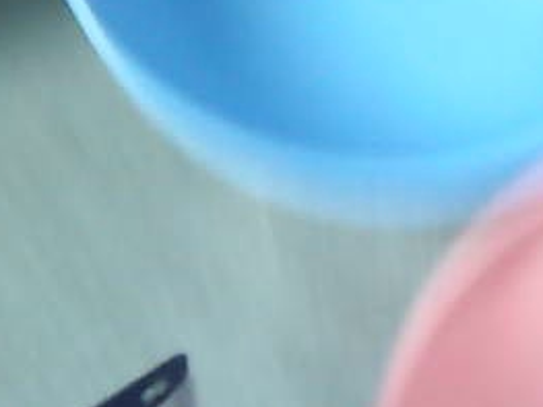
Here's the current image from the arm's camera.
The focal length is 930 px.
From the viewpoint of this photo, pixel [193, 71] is 20.1 cm away.
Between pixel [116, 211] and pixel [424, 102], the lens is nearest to pixel [424, 102].
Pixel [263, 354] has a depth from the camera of 24.3 cm.
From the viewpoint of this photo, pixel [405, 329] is 23.9 cm away.
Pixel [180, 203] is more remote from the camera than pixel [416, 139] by 6.0 cm.
